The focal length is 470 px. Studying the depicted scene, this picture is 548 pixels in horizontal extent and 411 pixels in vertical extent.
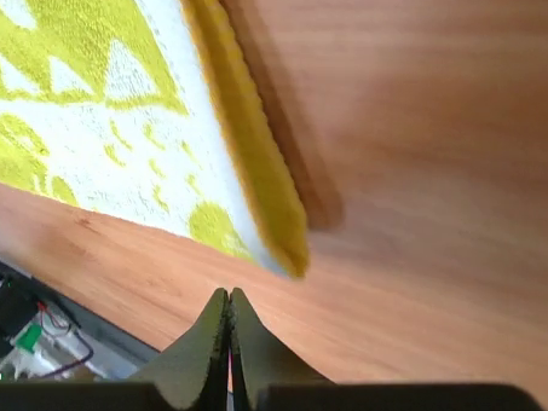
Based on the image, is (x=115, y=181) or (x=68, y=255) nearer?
(x=115, y=181)

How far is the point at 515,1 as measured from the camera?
7.3 centimetres

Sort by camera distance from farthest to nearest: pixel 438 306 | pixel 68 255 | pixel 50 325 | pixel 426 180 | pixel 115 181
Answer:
pixel 50 325, pixel 68 255, pixel 115 181, pixel 438 306, pixel 426 180

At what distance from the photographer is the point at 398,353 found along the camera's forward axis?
0.172 meters

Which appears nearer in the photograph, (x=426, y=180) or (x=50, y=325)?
(x=426, y=180)

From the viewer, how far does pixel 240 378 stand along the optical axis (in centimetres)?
7.7

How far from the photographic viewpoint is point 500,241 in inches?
4.22

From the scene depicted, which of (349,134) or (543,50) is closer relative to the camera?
(543,50)

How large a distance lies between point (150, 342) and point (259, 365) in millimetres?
389

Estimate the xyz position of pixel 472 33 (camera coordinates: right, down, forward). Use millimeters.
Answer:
(31, -27, 79)

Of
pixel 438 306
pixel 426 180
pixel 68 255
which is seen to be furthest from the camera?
pixel 68 255

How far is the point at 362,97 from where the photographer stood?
99 millimetres

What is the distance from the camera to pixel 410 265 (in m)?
0.130

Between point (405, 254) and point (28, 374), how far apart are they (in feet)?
2.812

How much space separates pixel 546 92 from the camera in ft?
0.261

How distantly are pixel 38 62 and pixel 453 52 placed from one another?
0.131 m

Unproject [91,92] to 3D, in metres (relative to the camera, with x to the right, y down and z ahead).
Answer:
(-0.058, -0.036, 0.147)

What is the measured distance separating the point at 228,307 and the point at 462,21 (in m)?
0.082

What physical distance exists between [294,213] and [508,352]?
0.236ft

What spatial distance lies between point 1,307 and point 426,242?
1.997ft

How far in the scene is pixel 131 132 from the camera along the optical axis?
14.9cm

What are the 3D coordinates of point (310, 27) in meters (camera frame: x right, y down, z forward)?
(0.007, -0.034, 0.093)

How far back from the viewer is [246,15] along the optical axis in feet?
0.325
